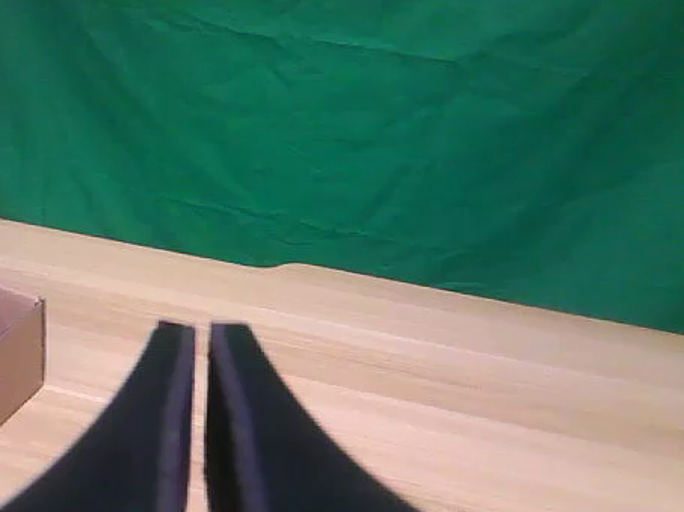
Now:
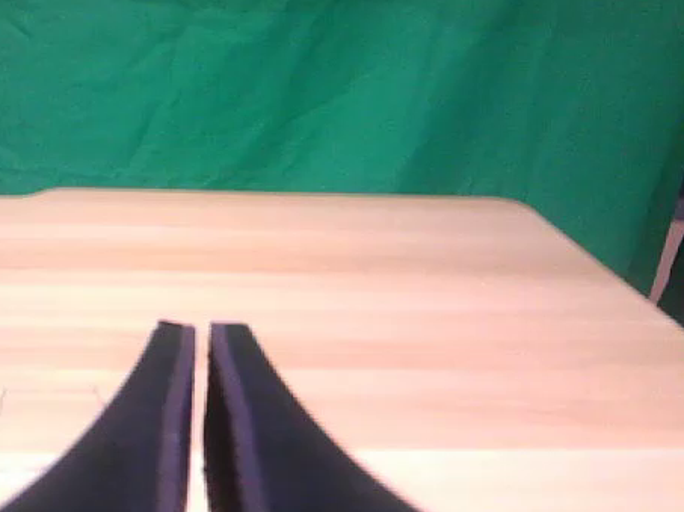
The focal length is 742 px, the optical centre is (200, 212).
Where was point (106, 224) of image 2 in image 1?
[344, 317]
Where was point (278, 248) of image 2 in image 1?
[535, 388]
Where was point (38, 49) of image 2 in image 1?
[295, 98]
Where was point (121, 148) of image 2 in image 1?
[362, 205]
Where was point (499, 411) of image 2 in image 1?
out of view
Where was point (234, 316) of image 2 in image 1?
[481, 480]
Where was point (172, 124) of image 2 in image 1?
[421, 189]
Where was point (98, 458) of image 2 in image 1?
on the gripper
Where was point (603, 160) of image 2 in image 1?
out of view
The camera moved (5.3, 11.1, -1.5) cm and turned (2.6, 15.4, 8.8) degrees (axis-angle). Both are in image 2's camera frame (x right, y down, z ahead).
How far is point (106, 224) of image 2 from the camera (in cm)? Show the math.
Same point in image 1: (344, 317)
Lens distortion: small
With the camera's turn undone = (344, 317) rotated by (-2.6, -15.4, -8.8) degrees = (160, 342)
Parallax in y = 342 − 224 = 118 px
Pixels from centre = 342 − 212 = 130 px
Depth = (focal length × move down − pixels from centre × move ahead) / parallax = (742 × 11.1 − 130 × (-1.5)) / 118 = (8236.2 − (-195)) / 118 = 8431.2 / 118 = 71.5 cm
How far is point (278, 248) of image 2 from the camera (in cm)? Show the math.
Same point in image 1: (535, 388)
Lens distortion: small
With the camera's turn undone = (535, 388) rotated by (-2.6, -15.4, -8.8) degrees = (342, 373)
Parallax in y = 373 − 248 = 125 px
Pixels from centre = 373 − 212 = 161 px
Depth = (focal length × move down − pixels from centre × move ahead) / parallax = (742 × 11.1 − 161 × (-1.5)) / 125 = (8236.2 − (-241.5)) / 125 = 8477.7 / 125 = 67.8 cm
